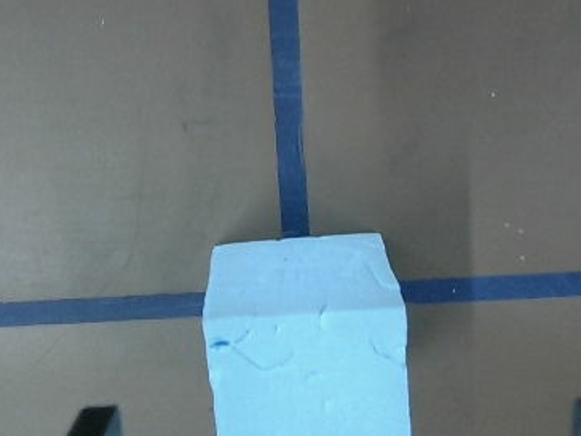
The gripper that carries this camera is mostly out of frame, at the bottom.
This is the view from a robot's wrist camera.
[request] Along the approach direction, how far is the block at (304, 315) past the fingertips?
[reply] About 55 mm
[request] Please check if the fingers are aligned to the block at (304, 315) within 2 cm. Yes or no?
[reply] Yes
